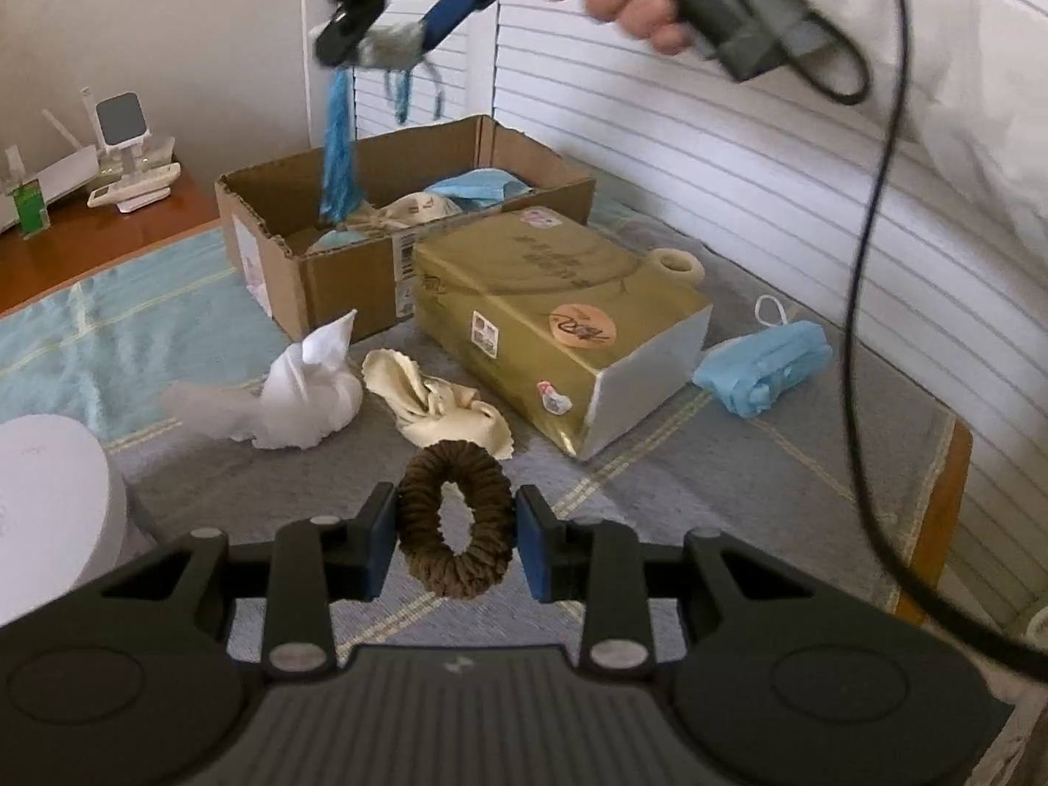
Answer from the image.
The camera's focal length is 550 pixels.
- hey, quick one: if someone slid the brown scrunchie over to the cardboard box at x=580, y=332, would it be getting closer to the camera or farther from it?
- farther
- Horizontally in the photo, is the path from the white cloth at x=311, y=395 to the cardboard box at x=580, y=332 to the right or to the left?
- right
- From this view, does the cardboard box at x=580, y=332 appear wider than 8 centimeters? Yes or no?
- yes
